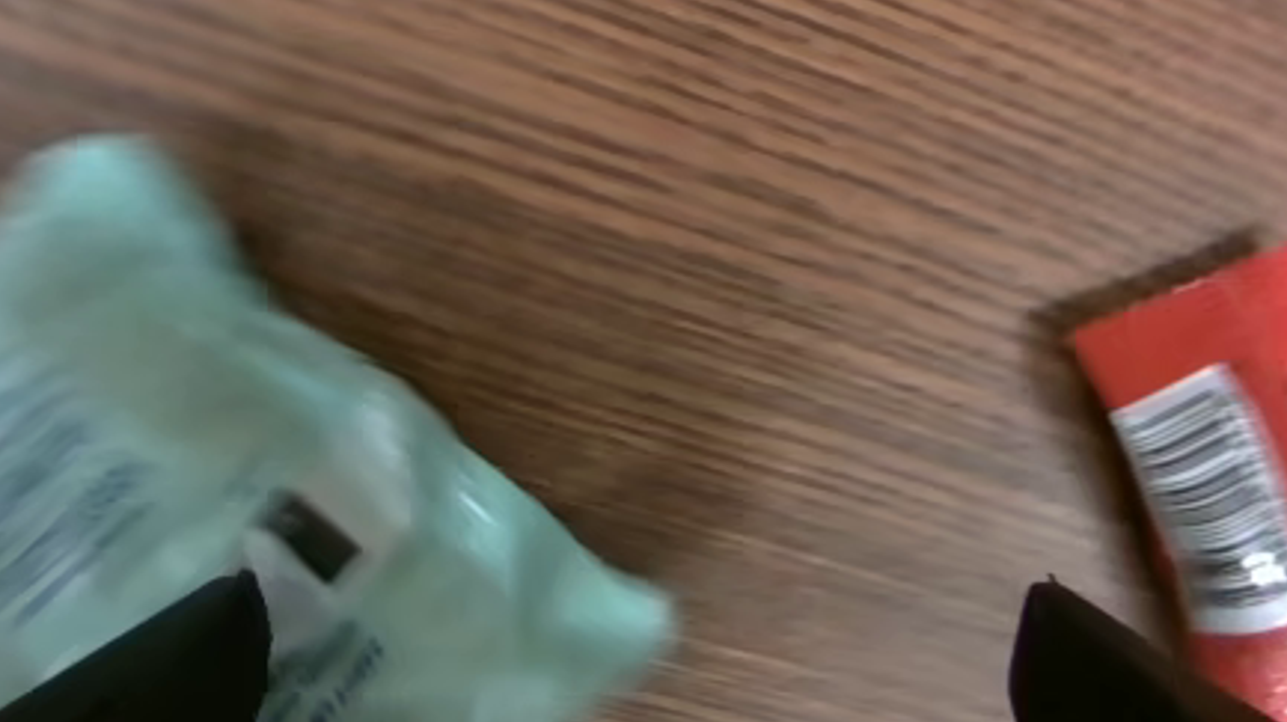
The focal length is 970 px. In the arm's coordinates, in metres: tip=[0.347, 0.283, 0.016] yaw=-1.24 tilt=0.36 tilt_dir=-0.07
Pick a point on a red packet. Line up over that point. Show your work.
Red packet: at (1205, 363)
Where the gripper would land: (607, 533)
Gap right in the image: about 0.074 m
Gap up in the image: about 0.021 m
Image right, in the arm's axes = (cos(yaw), sin(yaw)) = (cos(-1.24), sin(-1.24)) = (0.325, -0.946)
Image up, in the arm's axes = (-sin(yaw), cos(yaw)) = (0.946, 0.325)
Move = gap right * image right + gap up * image up = 0.074 * (0.325, -0.946) + 0.021 * (0.946, 0.325) = (0.044, -0.063) m
Goal = tip + move = (0.347, 0.283) + (0.044, -0.063) = (0.391, 0.220) m
Distance to move = sqrt(0.044^2 + (-0.063)^2) = 0.077 m
Lined up already (within 0.02 m)? 0.077 >= 0.02, so no
